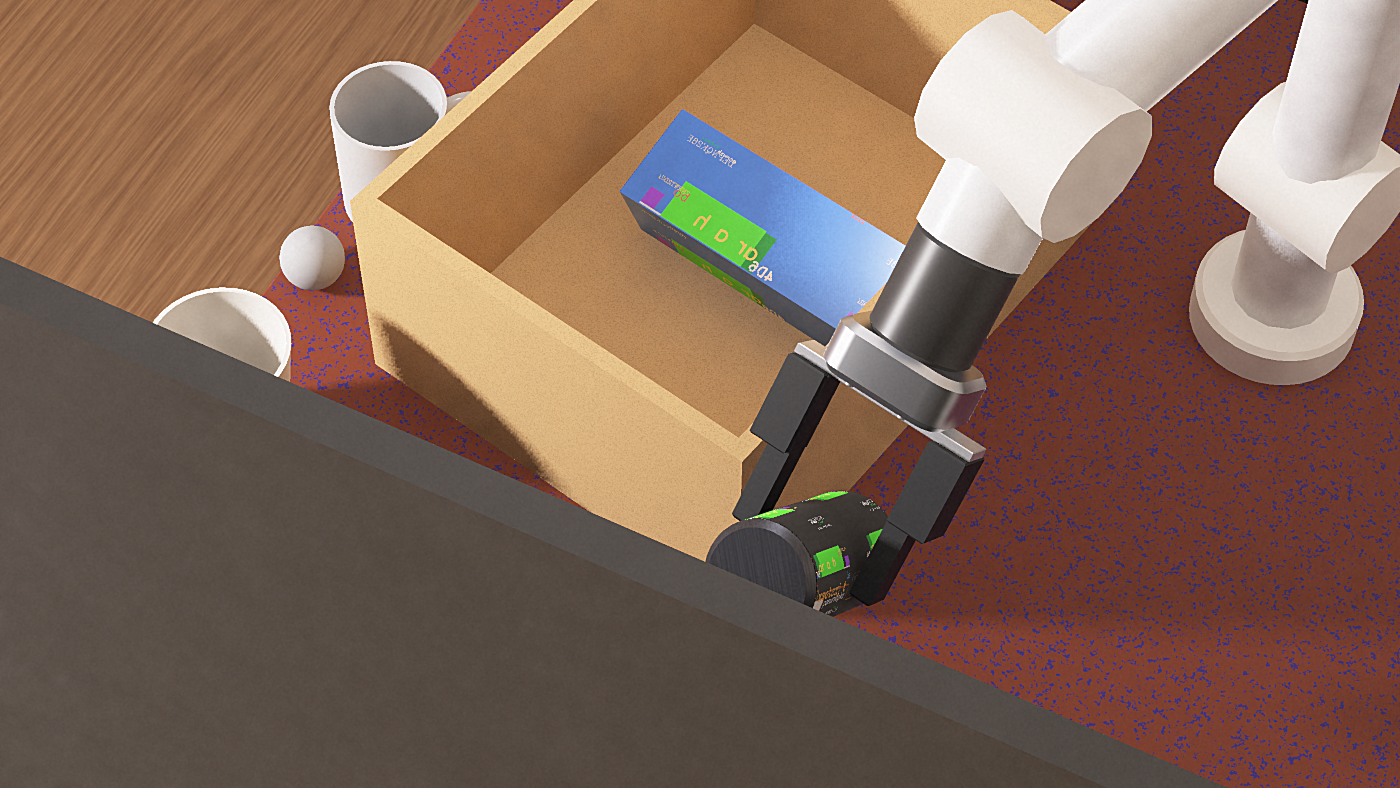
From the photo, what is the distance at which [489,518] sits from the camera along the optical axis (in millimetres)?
1076

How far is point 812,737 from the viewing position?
1.090 m

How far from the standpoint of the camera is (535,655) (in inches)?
45.33

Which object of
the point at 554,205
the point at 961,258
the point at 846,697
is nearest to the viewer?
the point at 846,697

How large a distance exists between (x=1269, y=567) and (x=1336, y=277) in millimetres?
212

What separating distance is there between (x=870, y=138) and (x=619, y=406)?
388 mm

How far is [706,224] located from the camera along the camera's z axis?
177.6cm

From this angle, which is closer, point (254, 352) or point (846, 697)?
point (846, 697)

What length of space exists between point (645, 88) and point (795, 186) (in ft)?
0.527

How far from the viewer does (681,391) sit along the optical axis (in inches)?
70.11

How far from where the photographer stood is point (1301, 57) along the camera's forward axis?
1.595 m

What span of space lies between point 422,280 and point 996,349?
39.1cm

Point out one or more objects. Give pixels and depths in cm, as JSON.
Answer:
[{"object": "ball", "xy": [312, 258], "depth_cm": 179.6}, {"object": "box", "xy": [758, 228], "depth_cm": 176.8}]

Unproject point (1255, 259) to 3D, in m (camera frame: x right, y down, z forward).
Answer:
(0.352, -0.085, 1.739)

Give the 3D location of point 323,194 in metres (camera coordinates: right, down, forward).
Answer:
(-0.409, -0.217, 2.987)

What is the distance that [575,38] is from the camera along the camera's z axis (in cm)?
175.4

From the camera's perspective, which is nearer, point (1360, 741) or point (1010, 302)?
point (1360, 741)

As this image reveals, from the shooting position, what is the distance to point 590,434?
1655mm
